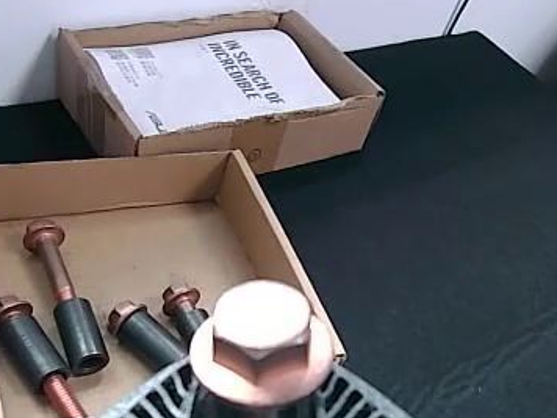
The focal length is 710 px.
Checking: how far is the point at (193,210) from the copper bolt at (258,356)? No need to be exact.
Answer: 0.33 metres.
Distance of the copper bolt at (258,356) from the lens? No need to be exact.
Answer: 0.10 metres.
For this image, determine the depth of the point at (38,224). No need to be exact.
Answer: 0.38 metres.
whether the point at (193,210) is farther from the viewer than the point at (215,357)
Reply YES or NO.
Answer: YES.
